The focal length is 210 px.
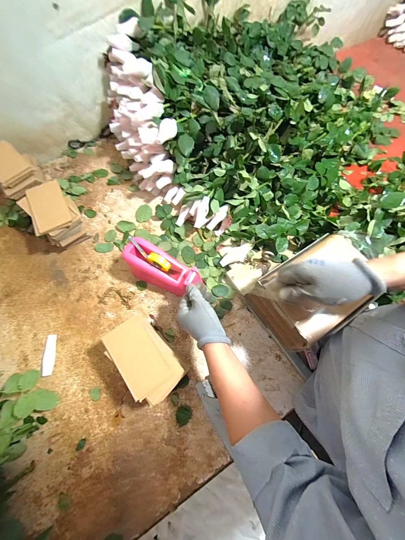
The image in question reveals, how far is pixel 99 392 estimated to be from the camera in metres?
0.489

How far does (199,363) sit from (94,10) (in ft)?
2.934

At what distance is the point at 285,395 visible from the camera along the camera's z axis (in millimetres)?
488

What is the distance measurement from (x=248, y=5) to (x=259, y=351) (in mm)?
1047

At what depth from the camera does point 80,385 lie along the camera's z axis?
19.36 inches

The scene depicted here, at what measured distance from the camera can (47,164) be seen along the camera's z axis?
0.718 meters

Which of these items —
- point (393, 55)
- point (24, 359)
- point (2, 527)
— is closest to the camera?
point (2, 527)

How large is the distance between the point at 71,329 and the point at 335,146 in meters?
0.893

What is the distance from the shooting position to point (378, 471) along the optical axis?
0.174 meters

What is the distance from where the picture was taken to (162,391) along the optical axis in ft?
1.326

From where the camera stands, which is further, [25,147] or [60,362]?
[25,147]

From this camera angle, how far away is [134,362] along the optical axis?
0.416 metres

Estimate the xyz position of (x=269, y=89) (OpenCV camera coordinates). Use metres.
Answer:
(0.196, -0.526, 0.628)

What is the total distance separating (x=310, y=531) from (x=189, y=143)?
684 mm

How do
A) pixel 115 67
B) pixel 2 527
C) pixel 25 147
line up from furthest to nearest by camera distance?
pixel 25 147 → pixel 115 67 → pixel 2 527

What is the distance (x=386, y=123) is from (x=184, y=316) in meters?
1.075

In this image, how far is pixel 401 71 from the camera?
100.8cm

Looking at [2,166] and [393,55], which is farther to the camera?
[393,55]

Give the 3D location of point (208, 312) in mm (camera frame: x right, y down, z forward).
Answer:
(11, 77, 392)

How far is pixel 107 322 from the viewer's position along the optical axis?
0.546m

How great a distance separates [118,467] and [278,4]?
139.5cm

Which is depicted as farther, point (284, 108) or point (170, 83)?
point (284, 108)

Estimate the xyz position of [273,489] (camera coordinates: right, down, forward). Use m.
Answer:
(0.081, 0.250, 0.245)
